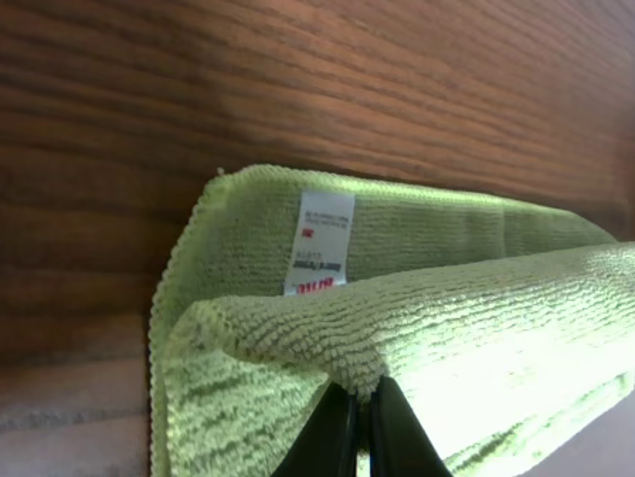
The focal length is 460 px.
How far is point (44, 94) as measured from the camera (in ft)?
0.303

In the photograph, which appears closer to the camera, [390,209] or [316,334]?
[316,334]

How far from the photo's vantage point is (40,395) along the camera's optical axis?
0.097 m

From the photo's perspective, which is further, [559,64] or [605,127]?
[605,127]

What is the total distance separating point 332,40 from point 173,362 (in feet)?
0.320

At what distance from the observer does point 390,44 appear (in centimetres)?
15.0

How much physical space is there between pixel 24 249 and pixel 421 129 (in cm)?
12.4

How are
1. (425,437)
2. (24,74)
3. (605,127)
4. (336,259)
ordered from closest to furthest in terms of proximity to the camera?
1. (425,437)
2. (24,74)
3. (336,259)
4. (605,127)

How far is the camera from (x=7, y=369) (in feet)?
0.305

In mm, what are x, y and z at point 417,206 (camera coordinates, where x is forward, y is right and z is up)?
(161, 36, 11)

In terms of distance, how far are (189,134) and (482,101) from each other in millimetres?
130

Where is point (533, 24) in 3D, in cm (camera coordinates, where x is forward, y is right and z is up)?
(20.9, 10.3, 10.2)

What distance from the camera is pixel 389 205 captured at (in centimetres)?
15.2

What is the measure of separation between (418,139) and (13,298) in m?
0.127

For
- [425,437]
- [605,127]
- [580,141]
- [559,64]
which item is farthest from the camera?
[605,127]

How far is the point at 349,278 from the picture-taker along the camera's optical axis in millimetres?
142

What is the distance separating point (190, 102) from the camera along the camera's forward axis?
0.362 ft

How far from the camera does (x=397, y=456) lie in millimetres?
61

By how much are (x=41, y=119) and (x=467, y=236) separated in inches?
5.75

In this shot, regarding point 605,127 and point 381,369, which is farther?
point 605,127

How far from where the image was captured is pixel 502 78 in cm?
19.6

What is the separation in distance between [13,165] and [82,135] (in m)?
0.013

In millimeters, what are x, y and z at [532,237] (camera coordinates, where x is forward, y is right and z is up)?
(216, 105, 0)
